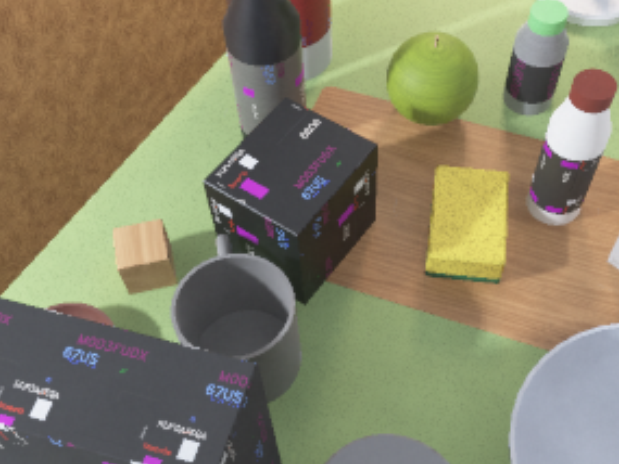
How far into the scene is the spot at [305, 415], counting from the camera? Answer in a sentence.
It's 57.9 cm away.
Report the depth value at the spot at [209, 196]. Tell me briefly.
Roughly 59.6 cm.
For this image, determine the depth of the bottle at [572, 148]. Tell me briefly.
59.0 cm or so.
How far is it from the spot at [118, 237] over to the bottle at [572, 148]? Tell me briefly.
Estimated: 34.8 cm.
Say the depth of the spot at [539, 259]. Tell me briefly.
Depth: 64.6 cm.
What distance separates the spot at [526, 50] from the camera? Tell me briefly.
Looks like 68.3 cm.
Give me the range from the camera to the spot at [368, 126]. Answer in a sentence.
It's roughly 73.5 cm from the lens.
